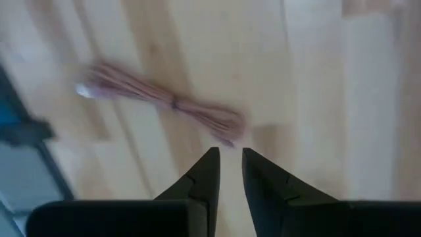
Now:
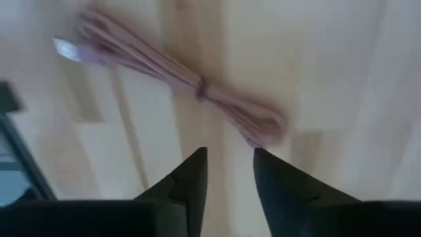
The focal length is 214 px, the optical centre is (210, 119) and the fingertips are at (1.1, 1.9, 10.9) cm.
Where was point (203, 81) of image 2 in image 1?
[174, 97]
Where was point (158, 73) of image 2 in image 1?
[144, 97]
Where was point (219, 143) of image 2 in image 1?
[197, 143]
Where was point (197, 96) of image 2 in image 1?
[173, 109]
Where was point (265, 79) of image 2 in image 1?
[219, 89]
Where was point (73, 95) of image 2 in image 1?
[89, 122]
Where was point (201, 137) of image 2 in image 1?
[184, 140]
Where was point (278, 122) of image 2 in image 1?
[236, 121]
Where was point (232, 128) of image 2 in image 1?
[204, 130]
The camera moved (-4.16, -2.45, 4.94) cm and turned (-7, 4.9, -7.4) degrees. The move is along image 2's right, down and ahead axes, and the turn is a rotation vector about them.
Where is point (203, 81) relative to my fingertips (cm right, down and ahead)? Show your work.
Same point in image 1: (174, 97)
Lens distortion: small
Corrected for the turn = (174, 97) rotated by (7, -4.9, 7.4) degrees = (159, 64)
Shift in x = 159 - 203 = -44 px
Pixels from centre = 159 - 210 = -51 px
Depth = (focal length * move right - pixels from centre * move ahead) / shift = (214 * (-4.16) - (-51) * 4.94) / (-44) = (-890.24 - (-251.94)) / (-44) = -638.3 / (-44) = 14.5 cm
Right of the camera = (x - centre x) * depth / focal length = (203 - 210) * 14.5 / 214 = -0.5 cm
Down from the camera = (y - centre y) * depth / focal length = (81 - 119) * 14.5 / 214 = -2.6 cm
Offset = (right, down, depth) - fingertips = (-0.5, -2.6, 14.5) - (1.1, 1.9, 10.9) = (-1.6, -4.5, 3.6) cm
Would the fingertips close on that exact spot? no
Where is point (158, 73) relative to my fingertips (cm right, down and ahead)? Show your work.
Same point in image 1: (144, 97)
Lens distortion: small
Corrected for the turn = (144, 97) rotated by (7, -4.9, 7.4) degrees = (127, 59)
Shift in x = 127 - 158 = -31 px
Pixels from centre = 127 - 210 = -83 px
Depth = (focal length * move right - pixels from centre * move ahead) / shift = (214 * (-4.16) - (-83) * 4.94) / (-31) = (-890.24 - (-410.02)) / (-31) = -480.22 / (-31) = 15.5 cm
Right of the camera = (x - centre x) * depth / focal length = (158 - 210) * 15.5 / 214 = -3.8 cm
Down from the camera = (y - centre y) * depth / focal length = (73 - 119) * 15.5 / 214 = -3.3 cm
Offset = (right, down, depth) - fingertips = (-3.8, -3.3, 15.5) - (1.1, 1.9, 10.9) = (-4.9, -5.2, 4.6) cm
Would the fingertips close on that exact spot? no
